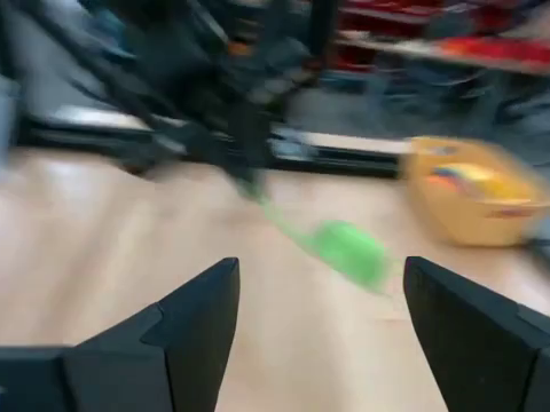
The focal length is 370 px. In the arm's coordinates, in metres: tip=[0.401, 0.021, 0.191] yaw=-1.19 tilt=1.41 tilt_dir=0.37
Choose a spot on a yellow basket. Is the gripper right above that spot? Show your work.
Yellow basket: at (474, 222)
Where the gripper would land: below the picture
Gap right in the picture ≈ 0.244 m
Gap up in the picture ≈ 0.311 m
Picture right, in the arm's axes = (cos(yaw), sin(yaw)) = (cos(-1.19), sin(-1.19)) = (0.372, -0.928)
Picture up, in the arm's axes = (-sin(yaw), cos(yaw)) = (0.928, 0.372)
Move = gap right * picture right + gap up * picture up = 0.244 * (0.372, -0.928) + 0.311 * (0.928, 0.372) = (0.379, -0.111) m
Target = tip + move = (0.401, 0.021) + (0.379, -0.111) = (0.780, -0.090) m
Distance to move = sqrt(0.379^2 + (-0.111)^2) = 0.395 m
Lined up (within 0.02 m)? 0.395 >= 0.02, so no
